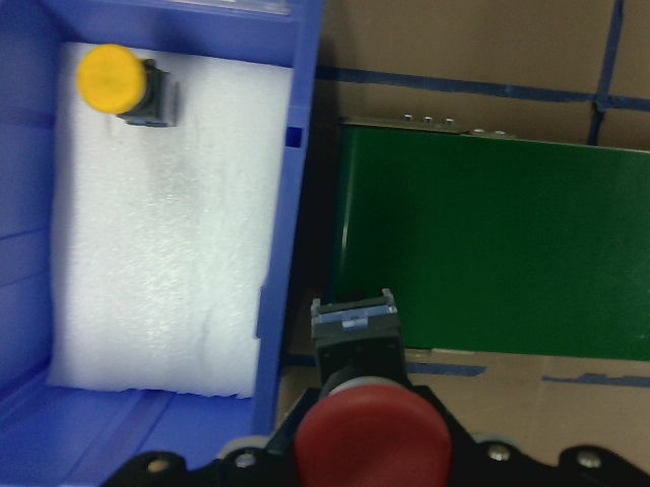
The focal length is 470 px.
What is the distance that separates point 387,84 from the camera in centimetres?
37.8

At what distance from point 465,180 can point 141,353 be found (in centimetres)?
27.6

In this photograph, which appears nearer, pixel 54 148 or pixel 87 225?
pixel 54 148

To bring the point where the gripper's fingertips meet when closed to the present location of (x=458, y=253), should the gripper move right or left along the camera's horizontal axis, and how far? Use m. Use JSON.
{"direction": "right", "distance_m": 0.078}

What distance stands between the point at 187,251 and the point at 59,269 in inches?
3.52

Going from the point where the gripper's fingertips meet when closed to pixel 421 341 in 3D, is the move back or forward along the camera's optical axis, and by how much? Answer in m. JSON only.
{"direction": "forward", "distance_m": 0.175}

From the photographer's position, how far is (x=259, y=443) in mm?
114

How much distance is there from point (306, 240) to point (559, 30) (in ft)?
0.865

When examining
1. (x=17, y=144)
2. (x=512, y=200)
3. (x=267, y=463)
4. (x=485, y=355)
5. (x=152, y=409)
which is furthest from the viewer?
(x=485, y=355)

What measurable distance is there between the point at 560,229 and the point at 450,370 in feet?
0.527

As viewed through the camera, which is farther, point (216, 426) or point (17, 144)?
point (216, 426)

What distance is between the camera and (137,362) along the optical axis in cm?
36.8

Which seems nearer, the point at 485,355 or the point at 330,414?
the point at 330,414

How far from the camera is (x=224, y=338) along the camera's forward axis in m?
0.370

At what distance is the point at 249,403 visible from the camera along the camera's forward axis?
370 mm

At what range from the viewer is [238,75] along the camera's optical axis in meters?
0.344

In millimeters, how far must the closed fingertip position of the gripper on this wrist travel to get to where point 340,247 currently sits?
174

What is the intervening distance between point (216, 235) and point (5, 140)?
14.4 cm

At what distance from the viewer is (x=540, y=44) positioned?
376 millimetres

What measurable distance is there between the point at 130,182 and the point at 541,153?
29.3 cm

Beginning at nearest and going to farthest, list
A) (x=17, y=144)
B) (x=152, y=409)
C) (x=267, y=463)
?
(x=267, y=463), (x=17, y=144), (x=152, y=409)

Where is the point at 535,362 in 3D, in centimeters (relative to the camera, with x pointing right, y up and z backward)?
(18.5, -10.5, -41.9)

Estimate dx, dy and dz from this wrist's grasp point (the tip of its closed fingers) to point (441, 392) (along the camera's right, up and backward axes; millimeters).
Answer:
(89, -74, -260)

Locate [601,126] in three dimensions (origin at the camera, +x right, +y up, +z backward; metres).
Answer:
(0.226, 0.098, -0.387)

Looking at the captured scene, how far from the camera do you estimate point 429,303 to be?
13.05 inches

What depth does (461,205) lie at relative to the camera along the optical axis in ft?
1.057

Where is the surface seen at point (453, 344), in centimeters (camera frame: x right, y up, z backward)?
(9.0, -7.1, -33.6)
